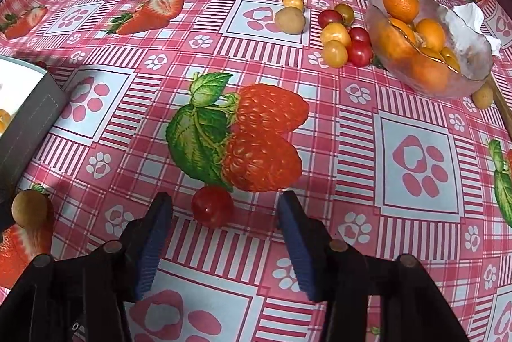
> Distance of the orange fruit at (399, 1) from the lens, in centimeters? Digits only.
14.9
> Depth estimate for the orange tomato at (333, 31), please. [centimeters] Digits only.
16.9
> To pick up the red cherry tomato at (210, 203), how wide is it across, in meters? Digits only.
0.020
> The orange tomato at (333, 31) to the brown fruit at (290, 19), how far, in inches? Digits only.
1.4
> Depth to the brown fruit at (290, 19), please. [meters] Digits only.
0.182
